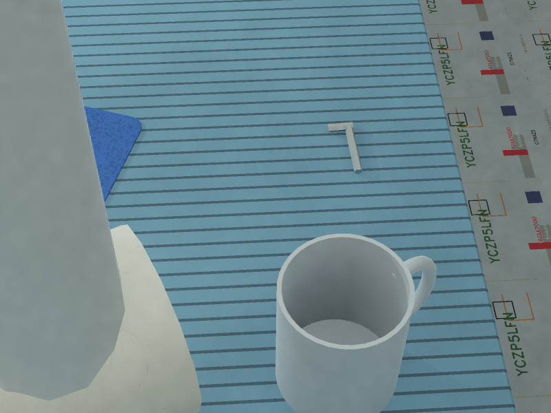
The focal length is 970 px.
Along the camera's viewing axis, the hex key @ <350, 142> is 0.832 meters out.
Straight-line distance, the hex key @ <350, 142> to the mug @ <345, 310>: 0.177 meters.
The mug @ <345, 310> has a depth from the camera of 0.714 meters.
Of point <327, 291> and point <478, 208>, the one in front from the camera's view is point <327, 291>.
